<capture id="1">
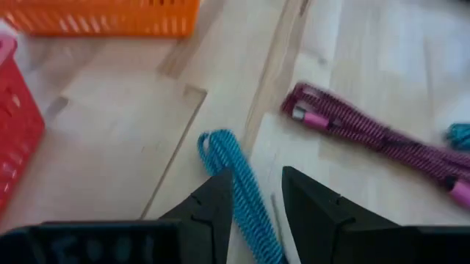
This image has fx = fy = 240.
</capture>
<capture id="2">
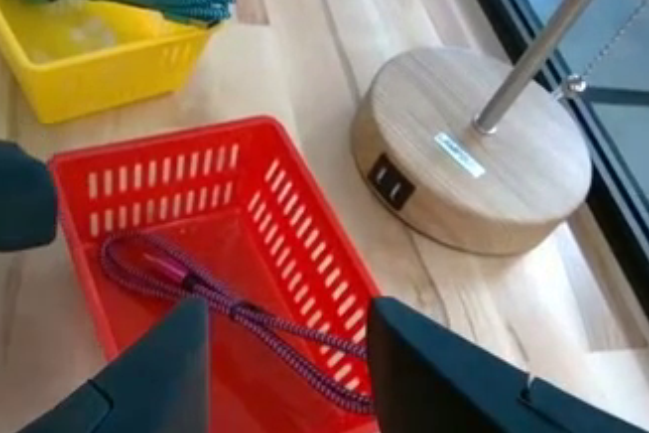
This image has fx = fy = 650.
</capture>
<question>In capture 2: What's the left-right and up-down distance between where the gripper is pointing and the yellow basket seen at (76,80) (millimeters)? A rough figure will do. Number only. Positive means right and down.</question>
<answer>(-95, -8)</answer>
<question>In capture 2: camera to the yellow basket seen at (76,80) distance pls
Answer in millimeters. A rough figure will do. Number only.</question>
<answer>328</answer>
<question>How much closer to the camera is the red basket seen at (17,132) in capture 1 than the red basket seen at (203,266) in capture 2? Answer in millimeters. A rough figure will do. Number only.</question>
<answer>176</answer>
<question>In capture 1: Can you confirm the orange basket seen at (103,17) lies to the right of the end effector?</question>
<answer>no</answer>
